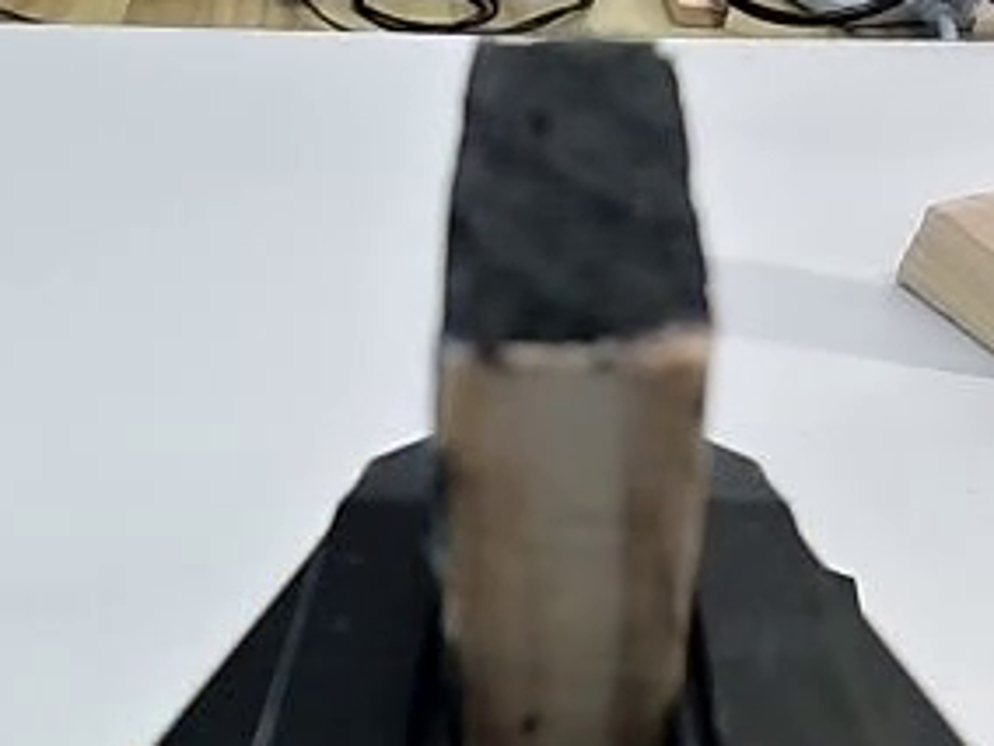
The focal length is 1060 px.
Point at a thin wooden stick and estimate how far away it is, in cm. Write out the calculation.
Pixel: (565, 576)
Endpoints: (447, 629), (688, 640)
Apparent size = sqrt((688 - 447)**2 + (640 - 629)**2) = 241 px
True size ~ 1.4 cm
Depth = focal length * true size / apparent size = 1060 * 1.4 / 241 = 6.2 cm
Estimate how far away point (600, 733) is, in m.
0.064
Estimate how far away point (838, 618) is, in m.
0.068
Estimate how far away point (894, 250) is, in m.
0.327
